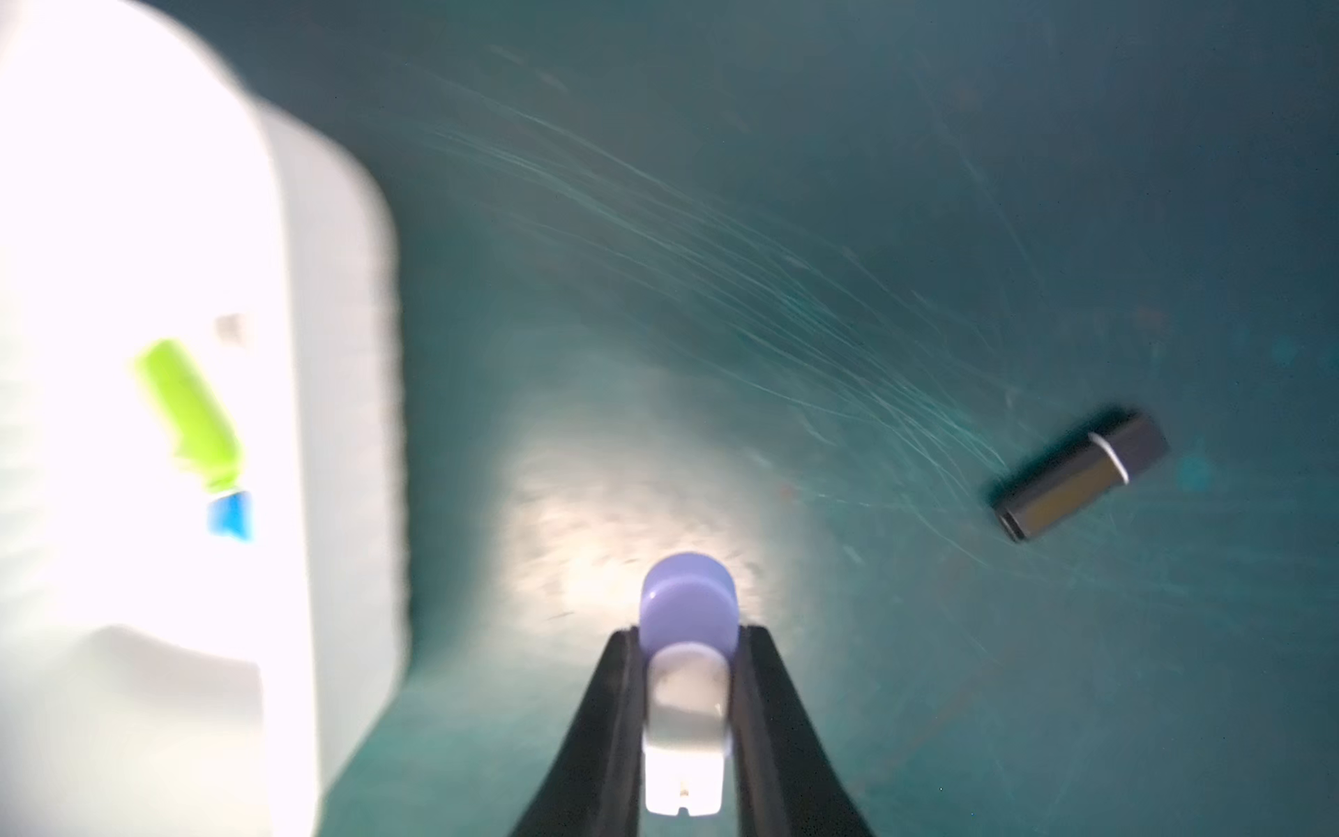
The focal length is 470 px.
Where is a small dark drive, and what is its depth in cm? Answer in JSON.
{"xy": [1079, 476], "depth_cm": 16.5}
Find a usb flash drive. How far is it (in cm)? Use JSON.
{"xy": [684, 697], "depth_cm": 8.5}
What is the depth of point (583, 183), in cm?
17.3
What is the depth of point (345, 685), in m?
0.15
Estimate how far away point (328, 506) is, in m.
0.14
